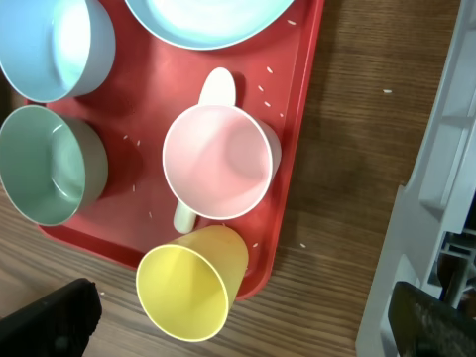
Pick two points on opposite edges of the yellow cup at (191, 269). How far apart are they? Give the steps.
True span: about 9.0 cm
Edges: (166, 333), (209, 226)
Span in pixels = sqrt((209 - 166)^2 + (333 - 226)^2) = 115 px
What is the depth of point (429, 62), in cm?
23.2
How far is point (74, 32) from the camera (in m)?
0.323
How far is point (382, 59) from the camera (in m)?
0.242
